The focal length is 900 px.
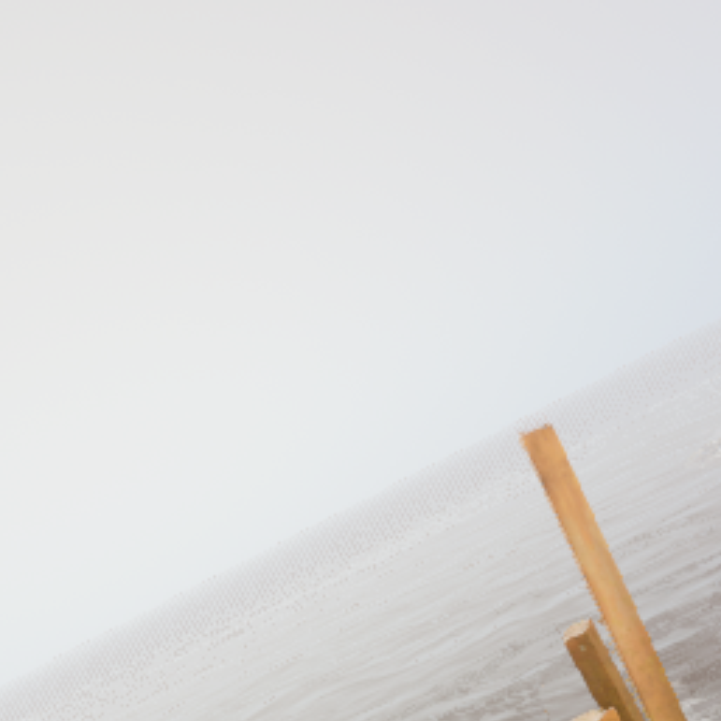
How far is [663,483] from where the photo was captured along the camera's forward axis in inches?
1747

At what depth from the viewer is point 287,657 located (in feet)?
159

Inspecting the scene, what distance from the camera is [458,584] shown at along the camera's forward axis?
44287mm

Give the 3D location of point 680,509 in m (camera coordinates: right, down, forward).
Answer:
(12.65, 6.27, 35.66)

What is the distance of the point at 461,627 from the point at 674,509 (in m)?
10.1

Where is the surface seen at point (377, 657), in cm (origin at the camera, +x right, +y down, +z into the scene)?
(67, 1250, 3540)

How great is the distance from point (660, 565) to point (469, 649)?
21.9 ft

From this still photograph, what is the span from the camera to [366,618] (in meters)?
48.7

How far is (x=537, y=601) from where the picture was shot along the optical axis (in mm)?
31291

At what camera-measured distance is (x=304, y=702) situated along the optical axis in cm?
3343

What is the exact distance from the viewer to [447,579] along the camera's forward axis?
48.3 meters

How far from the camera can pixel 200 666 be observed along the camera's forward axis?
68236 millimetres

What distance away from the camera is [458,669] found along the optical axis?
26997 millimetres

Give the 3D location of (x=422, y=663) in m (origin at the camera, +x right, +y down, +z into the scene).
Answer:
(2.16, 10.89, 30.30)
